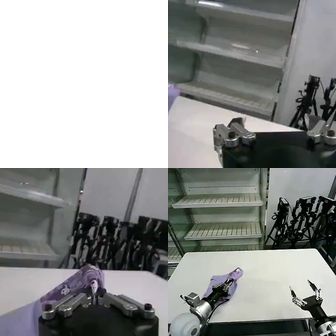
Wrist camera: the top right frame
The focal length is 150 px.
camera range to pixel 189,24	4.7 feet
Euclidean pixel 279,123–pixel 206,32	4.0 feet
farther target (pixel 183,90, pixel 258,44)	pixel 258,44
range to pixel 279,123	5.2 feet
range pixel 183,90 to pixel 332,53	4.8 feet
